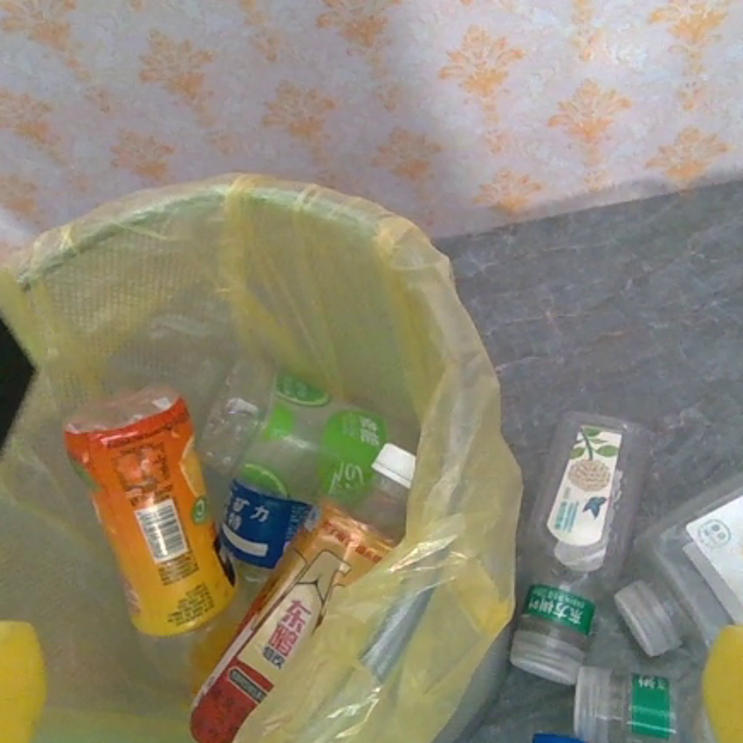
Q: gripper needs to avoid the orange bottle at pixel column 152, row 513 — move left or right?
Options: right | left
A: right
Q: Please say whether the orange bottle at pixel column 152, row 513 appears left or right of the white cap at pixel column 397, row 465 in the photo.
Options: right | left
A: left
